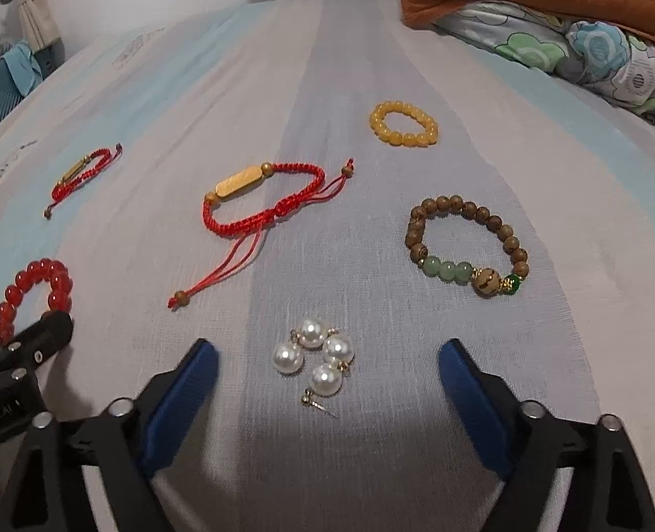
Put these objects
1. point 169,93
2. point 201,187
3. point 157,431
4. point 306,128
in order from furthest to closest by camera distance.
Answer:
point 169,93
point 306,128
point 201,187
point 157,431

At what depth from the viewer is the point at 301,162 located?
19.2 cm

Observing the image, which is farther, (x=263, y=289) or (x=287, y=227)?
(x=287, y=227)

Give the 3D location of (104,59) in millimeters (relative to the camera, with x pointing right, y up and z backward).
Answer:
(-647, 589, -582)

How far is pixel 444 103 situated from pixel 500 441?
292 millimetres

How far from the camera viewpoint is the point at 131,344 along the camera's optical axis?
0.12 meters

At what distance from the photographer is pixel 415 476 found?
8.5cm

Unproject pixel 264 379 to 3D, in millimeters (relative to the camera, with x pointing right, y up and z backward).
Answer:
(-23, -42, -109)

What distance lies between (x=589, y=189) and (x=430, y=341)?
0.639 feet

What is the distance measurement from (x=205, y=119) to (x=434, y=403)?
0.28 m

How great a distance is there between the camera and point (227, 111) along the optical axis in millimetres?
261

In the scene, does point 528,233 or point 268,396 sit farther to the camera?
point 528,233

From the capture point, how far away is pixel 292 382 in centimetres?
10.8

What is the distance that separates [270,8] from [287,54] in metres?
0.48

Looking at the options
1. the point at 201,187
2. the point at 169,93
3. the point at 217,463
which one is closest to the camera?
the point at 217,463

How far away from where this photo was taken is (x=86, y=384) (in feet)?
0.34

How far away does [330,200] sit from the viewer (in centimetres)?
16.6

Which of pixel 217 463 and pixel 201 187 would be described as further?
pixel 201 187

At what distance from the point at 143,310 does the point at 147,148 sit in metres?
0.17

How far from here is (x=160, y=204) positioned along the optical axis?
0.17 meters

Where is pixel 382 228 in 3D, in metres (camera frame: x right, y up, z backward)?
(0.027, 0.018, -0.152)

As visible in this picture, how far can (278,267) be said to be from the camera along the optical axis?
13.9 centimetres

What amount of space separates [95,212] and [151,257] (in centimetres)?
8.7
